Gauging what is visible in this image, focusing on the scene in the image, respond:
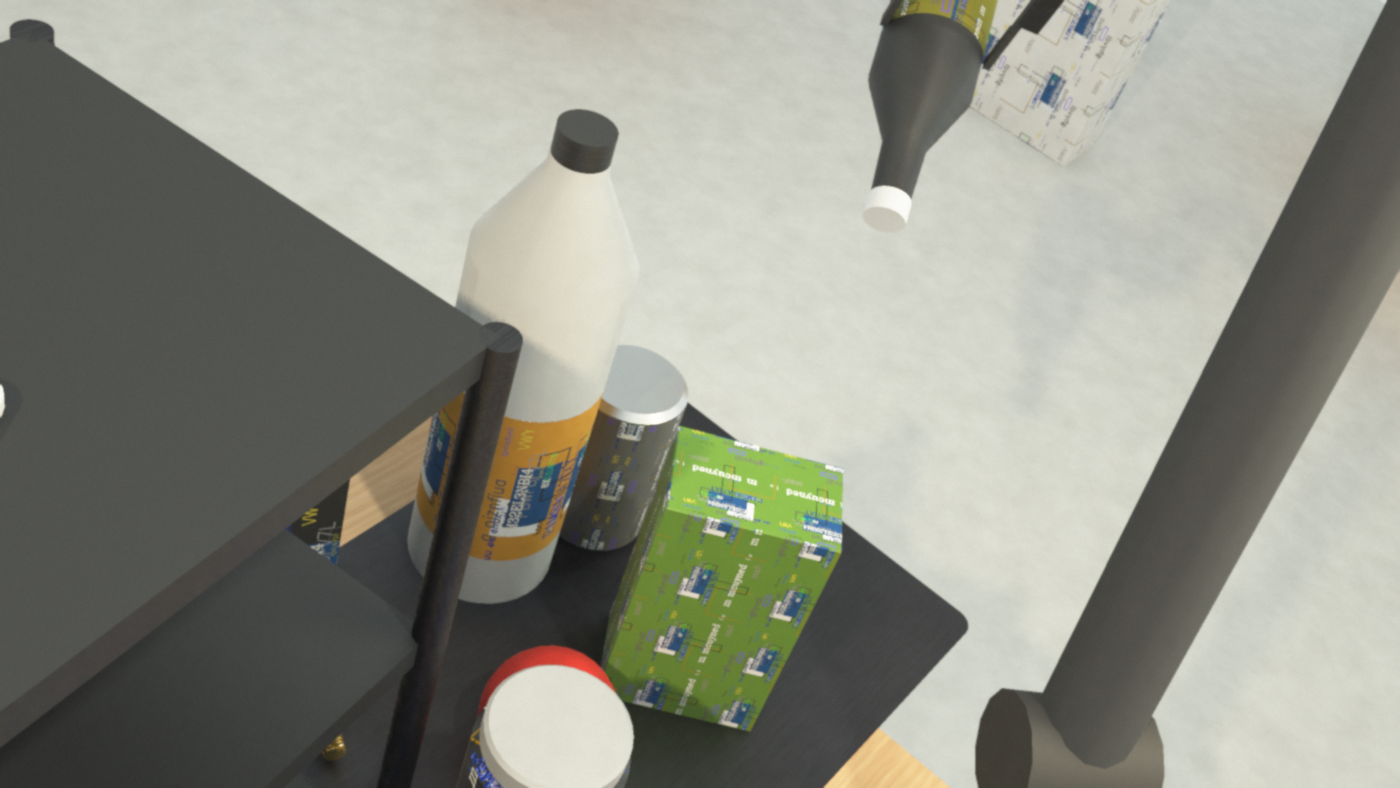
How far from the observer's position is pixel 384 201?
260.9 cm

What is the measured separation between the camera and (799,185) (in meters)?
2.990

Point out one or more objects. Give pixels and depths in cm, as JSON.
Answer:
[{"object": "can", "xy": [625, 450], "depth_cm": 87.2}, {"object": "box", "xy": [722, 578], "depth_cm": 78.3}]

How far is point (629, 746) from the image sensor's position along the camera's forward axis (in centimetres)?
66.7

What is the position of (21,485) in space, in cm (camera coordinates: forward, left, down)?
(42.3, 19.1, 2.6)

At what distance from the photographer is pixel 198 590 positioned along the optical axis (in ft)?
1.408

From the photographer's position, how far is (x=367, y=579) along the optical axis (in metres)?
0.876

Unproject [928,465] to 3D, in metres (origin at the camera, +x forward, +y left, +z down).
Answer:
(2.493, -0.380, 0.119)

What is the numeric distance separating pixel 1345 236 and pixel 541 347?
0.372 metres

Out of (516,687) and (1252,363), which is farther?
(516,687)

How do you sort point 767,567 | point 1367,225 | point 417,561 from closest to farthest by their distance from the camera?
point 1367,225 < point 767,567 < point 417,561

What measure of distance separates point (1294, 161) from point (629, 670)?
10.649ft

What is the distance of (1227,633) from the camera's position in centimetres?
239.5

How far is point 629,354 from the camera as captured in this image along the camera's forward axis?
89.2 cm

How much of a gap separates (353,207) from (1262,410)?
2157 millimetres

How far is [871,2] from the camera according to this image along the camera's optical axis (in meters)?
3.647

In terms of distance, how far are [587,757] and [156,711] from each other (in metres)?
0.183
